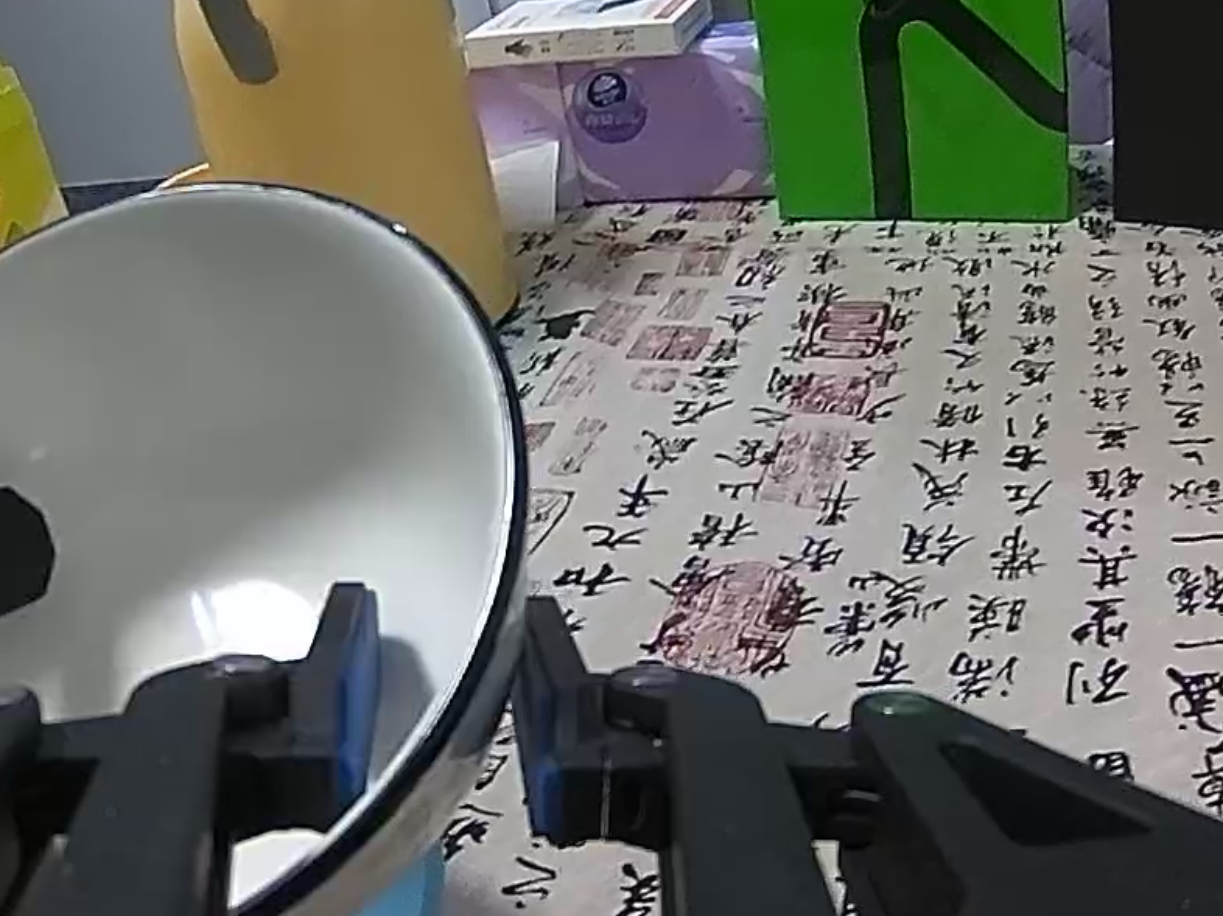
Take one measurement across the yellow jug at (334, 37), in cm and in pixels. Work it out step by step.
True size ≈ 13.8 cm
Opposite edges: (184, 73), (451, 10)
Apparent size = √((451 - 184)² + (73 - 10)²) = 274 px
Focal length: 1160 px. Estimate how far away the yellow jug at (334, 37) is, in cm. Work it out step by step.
Depth = focal length × true size / apparent size = 1160 × 13.8 / 274 = 58.4 cm
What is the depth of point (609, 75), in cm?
70.8
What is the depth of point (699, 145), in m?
0.707
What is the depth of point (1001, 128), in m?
0.585
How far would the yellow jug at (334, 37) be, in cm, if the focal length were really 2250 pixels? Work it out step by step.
Depth = focal length × true size / apparent size = 2250 × 13.8 / 274 = 113.3 cm
